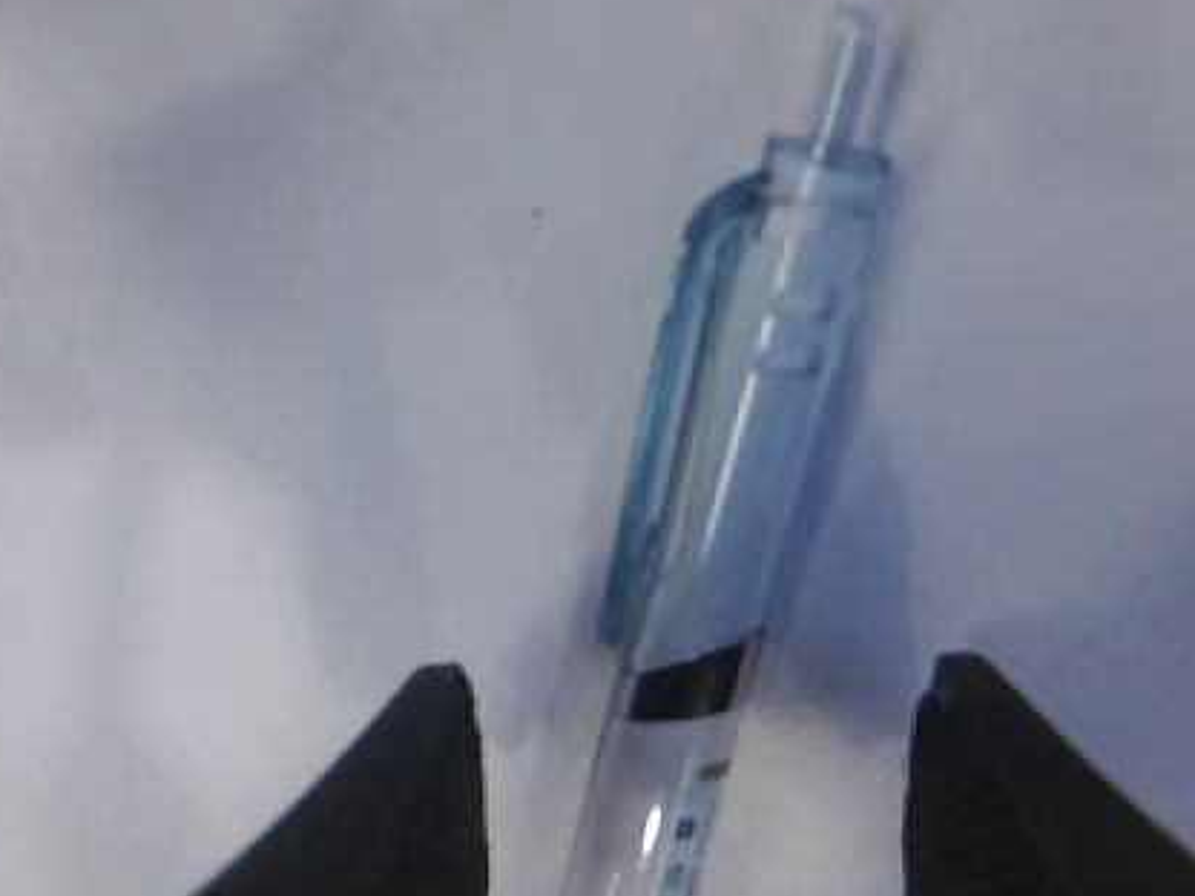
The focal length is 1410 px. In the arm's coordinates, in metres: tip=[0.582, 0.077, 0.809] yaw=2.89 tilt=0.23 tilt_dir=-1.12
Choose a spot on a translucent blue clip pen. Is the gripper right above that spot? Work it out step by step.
Translucent blue clip pen: pixel (759, 317)
Where the gripper would land: (686, 693)
Offset right in the image ≈ 0.005 m
Offset up in the image ≈ 0.032 m
Image right, in the arm's axes = (cos(yaw), sin(yaw)) = (cos(2.89), sin(2.89)) = (-0.969, 0.249)
Image up, in the arm's axes = (-sin(yaw), cos(yaw)) = (-0.249, -0.969)
Move = offset right × image right + offset up × image up = 0.005 × (-0.969, 0.249) + 0.032 × (-0.249, -0.969) = (-0.013, -0.030) m
New position = tip + move = (0.582, 0.077) + (-0.013, -0.030) = (0.569, 0.047) m
Length of the move = √((-0.013)² + (-0.030)²) = 0.033 m
Lined up (within 0.02 m)? 0.033 ≥ 0.02, so no
